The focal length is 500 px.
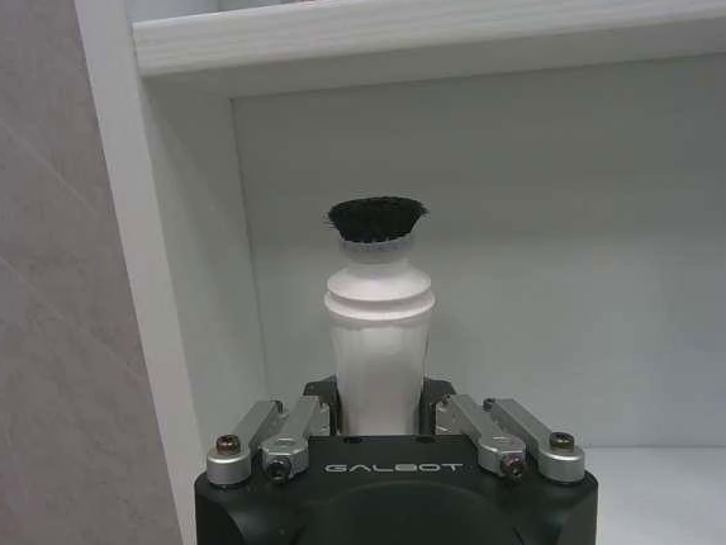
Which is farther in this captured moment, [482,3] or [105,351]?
[105,351]

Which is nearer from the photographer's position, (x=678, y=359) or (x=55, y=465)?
(x=678, y=359)

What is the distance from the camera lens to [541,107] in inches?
9.27

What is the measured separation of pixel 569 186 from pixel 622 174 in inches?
0.98

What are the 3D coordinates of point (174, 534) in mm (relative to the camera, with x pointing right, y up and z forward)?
(-131, -181, 336)

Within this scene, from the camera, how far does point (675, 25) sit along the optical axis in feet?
0.501

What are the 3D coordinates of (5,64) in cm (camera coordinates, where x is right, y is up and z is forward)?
(-19.9, 11.6, 27.0)

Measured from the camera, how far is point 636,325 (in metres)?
0.260

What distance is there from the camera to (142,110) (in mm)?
165

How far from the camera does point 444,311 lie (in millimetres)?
272

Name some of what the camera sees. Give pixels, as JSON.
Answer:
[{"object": "black cap", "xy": [378, 219]}]

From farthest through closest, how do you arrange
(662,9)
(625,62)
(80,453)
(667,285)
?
(80,453), (667,285), (625,62), (662,9)

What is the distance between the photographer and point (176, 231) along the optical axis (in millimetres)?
186

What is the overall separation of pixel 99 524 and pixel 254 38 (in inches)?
13.70

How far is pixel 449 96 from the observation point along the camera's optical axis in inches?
9.40

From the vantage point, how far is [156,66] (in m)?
0.161

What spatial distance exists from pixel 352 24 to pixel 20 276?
0.267 metres

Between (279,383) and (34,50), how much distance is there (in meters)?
0.227
